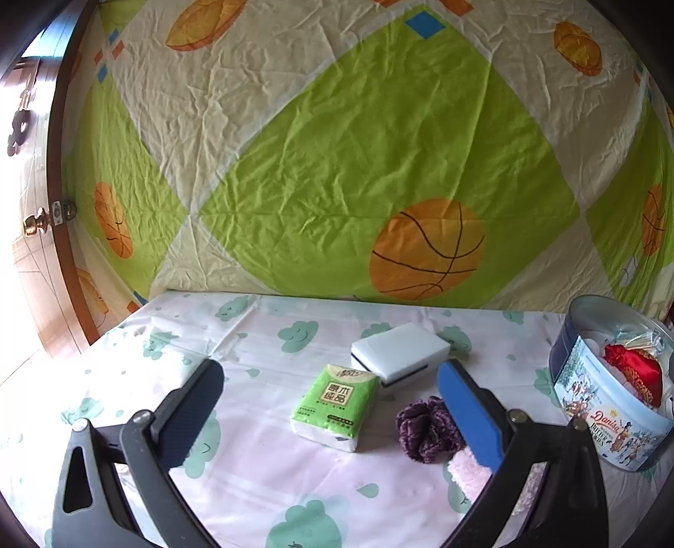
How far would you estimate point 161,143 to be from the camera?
273 millimetres

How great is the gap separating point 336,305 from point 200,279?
0.227 metres

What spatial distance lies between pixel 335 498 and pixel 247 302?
306 millimetres

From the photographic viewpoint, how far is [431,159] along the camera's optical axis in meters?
0.240

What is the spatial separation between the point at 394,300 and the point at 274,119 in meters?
0.282

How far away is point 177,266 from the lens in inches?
15.00

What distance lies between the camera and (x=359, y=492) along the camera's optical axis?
130mm

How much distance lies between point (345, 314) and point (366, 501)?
24.4 centimetres

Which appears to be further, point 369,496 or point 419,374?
point 419,374

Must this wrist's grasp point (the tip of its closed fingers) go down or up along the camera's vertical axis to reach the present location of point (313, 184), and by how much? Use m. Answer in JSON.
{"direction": "up", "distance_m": 0.152}

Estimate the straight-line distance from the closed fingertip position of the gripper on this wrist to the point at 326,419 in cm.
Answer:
6.6

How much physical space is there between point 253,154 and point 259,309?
21.4 centimetres

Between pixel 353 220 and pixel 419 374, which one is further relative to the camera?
pixel 353 220

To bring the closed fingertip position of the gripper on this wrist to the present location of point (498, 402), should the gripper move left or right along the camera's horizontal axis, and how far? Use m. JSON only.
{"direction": "right", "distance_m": 0.062}

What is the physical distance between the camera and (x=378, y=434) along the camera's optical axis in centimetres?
17.6

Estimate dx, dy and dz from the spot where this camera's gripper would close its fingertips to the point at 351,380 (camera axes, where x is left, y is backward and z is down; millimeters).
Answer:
(-18, -68, 40)

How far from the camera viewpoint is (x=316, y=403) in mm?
178

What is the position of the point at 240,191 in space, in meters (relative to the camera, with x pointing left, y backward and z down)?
(0.111, -0.291, -0.121)

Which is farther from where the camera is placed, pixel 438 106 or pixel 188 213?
pixel 188 213

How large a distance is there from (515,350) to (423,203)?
0.210 metres

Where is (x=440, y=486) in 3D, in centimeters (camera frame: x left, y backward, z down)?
(-7.6, -12.6, 13.6)

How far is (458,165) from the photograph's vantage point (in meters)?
0.236

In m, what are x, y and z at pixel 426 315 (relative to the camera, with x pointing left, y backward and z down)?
(-0.133, -0.335, 0.037)

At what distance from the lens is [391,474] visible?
0.142m

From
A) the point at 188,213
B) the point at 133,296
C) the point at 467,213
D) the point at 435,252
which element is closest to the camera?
the point at 467,213

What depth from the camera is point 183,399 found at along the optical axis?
7.5 centimetres

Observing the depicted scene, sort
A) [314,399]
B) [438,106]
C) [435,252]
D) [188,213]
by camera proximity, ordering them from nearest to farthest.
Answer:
[314,399] → [438,106] → [435,252] → [188,213]
